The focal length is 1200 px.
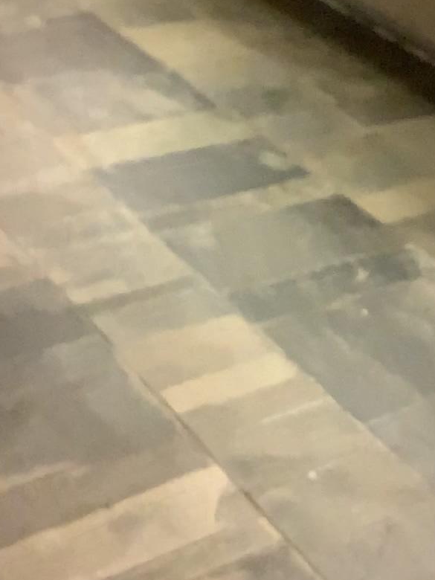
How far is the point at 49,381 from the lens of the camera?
2285 mm

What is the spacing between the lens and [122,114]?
3.22 m

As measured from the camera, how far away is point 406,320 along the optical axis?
2.62m

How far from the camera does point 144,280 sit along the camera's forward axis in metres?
2.60

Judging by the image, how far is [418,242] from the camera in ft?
9.49

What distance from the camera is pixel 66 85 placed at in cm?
332

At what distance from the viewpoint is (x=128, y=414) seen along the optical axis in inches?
87.9

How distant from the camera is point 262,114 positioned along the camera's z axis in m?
3.33

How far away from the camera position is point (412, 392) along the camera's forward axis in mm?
2403
